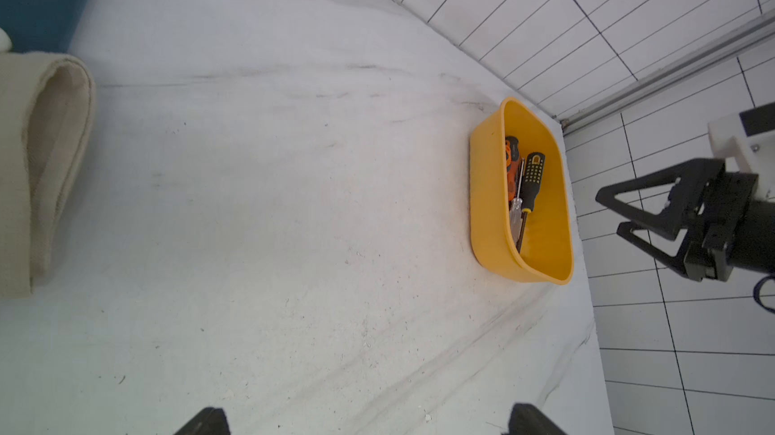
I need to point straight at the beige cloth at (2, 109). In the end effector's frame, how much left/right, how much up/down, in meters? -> The gripper should go 0.186 meters left and 0.076 meters up.
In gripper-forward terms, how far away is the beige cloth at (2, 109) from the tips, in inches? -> 4.3 inches.
